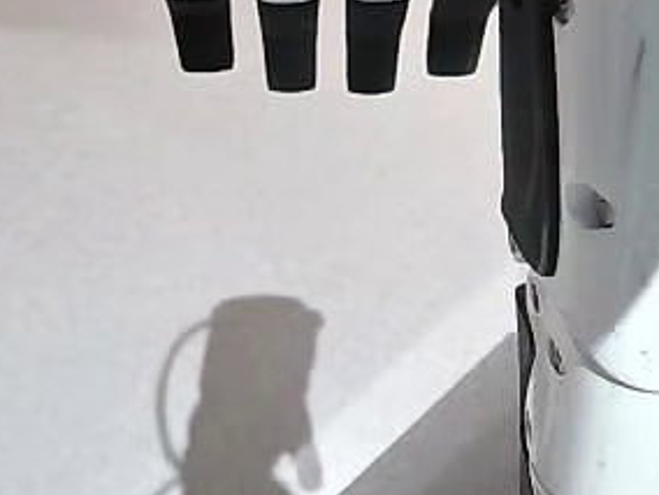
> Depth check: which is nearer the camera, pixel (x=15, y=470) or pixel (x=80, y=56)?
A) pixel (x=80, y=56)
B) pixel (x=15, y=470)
B
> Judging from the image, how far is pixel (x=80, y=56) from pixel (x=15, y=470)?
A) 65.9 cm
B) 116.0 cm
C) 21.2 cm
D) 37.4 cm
D
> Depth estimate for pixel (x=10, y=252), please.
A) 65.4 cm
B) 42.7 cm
A
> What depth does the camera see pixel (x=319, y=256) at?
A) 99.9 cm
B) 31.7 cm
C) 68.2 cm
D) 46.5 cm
C
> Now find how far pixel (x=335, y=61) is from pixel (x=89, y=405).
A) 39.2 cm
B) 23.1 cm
A
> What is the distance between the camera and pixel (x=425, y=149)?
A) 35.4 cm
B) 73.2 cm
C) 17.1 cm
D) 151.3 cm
B
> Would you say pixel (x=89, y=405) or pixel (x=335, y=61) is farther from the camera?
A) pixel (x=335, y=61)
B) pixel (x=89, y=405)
A
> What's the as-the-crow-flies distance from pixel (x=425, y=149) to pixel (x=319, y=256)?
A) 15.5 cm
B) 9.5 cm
A
